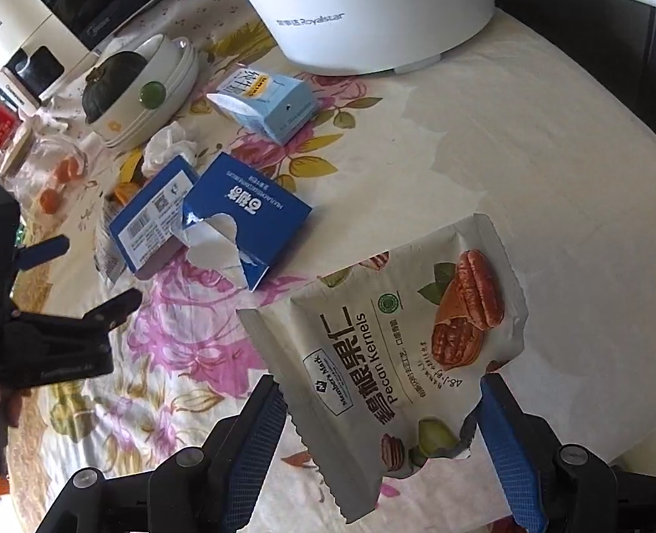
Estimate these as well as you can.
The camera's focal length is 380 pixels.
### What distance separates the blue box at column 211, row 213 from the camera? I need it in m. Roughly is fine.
0.25 m

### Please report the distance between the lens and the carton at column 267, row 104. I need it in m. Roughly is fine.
0.28 m

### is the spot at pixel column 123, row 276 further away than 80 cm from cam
no

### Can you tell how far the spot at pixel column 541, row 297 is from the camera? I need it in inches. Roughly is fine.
7 in

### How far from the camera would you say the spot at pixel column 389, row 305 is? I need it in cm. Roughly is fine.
12 cm

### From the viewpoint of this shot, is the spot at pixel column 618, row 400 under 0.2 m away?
yes

